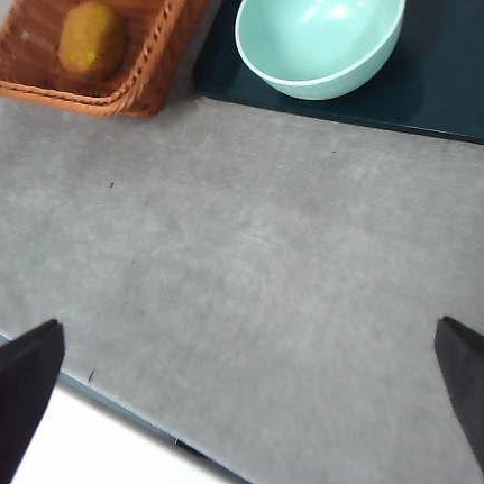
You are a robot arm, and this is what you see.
How much left-right adjustment before the fingers are lined up with the golden fruit @ (91, 39) (mm)? Left: 135 mm.
For this image, determine the depth of the golden fruit @ (91, 39). Report lengths in mm. 434 mm.
What vertical offset, in the gripper frame, lies between the golden fruit @ (91, 39) and the gripper's approach axis (mm)? Up: 53 mm.
